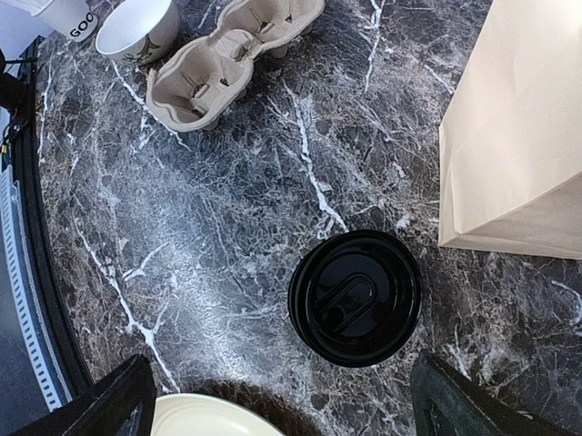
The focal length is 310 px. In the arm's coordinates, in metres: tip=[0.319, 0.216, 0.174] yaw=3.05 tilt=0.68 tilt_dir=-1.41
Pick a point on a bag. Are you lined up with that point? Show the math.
Bag: at (512, 124)
Going straight down, the gripper lands at: (314, 332)
Gap right in the picture ~ 0.104 m
Gap up in the picture ~ 0.097 m
Picture right, in the arm's axes = (cos(yaw), sin(yaw)) = (cos(3.05), sin(3.05)) = (-0.996, 0.091)
Picture up, in the arm's axes = (-sin(yaw), cos(yaw)) = (-0.091, -0.996)
Move = gap right * picture right + gap up * picture up = 0.104 * (-0.996, 0.091) + 0.097 * (-0.091, -0.996) = (-0.112, -0.087) m
Goal = tip + move = (0.319, 0.216) + (-0.112, -0.087) = (0.207, 0.129) m
Length of the move = sqrt((-0.112)**2 + (-0.087)**2) = 0.142 m
Lined up (within 0.02 m)? 0.142 >= 0.02, so no
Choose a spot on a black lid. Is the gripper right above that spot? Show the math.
Black lid: at (355, 290)
Going straight down, the gripper lands at: (314, 332)
Gap right in the picture ~ 0.026 m
Gap up in the picture ~ 0.027 m
Picture right, in the arm's axes = (cos(yaw), sin(yaw)) = (cos(3.05), sin(3.05)) = (-0.996, 0.091)
Picture up, in the arm's axes = (-sin(yaw), cos(yaw)) = (-0.091, -0.996)
Move = gap right * picture right + gap up * picture up = 0.026 * (-0.996, 0.091) + 0.027 * (-0.091, -0.996) = (-0.028, -0.025) m
Goal = tip + move = (0.319, 0.216) + (-0.028, -0.025) = (0.291, 0.191) m
Length of the move = sqrt((-0.028)**2 + (-0.025)**2) = 0.038 m
Lined up (within 0.02 m)? 0.038 >= 0.02, so no
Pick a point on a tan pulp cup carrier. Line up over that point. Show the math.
Tan pulp cup carrier: at (206, 76)
Going straight down, the gripper lands at: (314, 332)
Gap right in the picture ~ -0.119 m
Gap up in the picture ~ 0.256 m
Picture right, in the arm's axes = (cos(yaw), sin(yaw)) = (cos(3.05), sin(3.05)) = (-0.996, 0.091)
Picture up, in the arm's axes = (-sin(yaw), cos(yaw)) = (-0.091, -0.996)
Move = gap right * picture right + gap up * picture up = -0.119 * (-0.996, 0.091) + 0.256 * (-0.091, -0.996) = (0.095, -0.266) m
Goal = tip + move = (0.319, 0.216) + (0.095, -0.266) = (0.414, -0.050) m
Length of the move = sqrt(0.095**2 + (-0.266)**2) = 0.282 m
Lined up to begin with (within 0.02 m)? 0.282 >= 0.02, so no
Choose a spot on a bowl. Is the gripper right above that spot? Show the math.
Bowl: at (148, 35)
Going straight down, the gripper lands at: (314, 332)
Gap right in the picture ~ -0.175 m
Gap up in the picture ~ 0.294 m
Picture right, in the arm's axes = (cos(yaw), sin(yaw)) = (cos(3.05), sin(3.05)) = (-0.996, 0.091)
Picture up, in the arm's axes = (-sin(yaw), cos(yaw)) = (-0.091, -0.996)
Move = gap right * picture right + gap up * picture up = -0.175 * (-0.996, 0.091) + 0.294 * (-0.091, -0.996) = (0.148, -0.309) m
Goal = tip + move = (0.319, 0.216) + (0.148, -0.309) = (0.467, -0.093) m
Length of the move = sqrt(0.148**2 + (-0.309)**2) = 0.343 m
Lined up (within 0.02 m)? 0.343 >= 0.02, so no
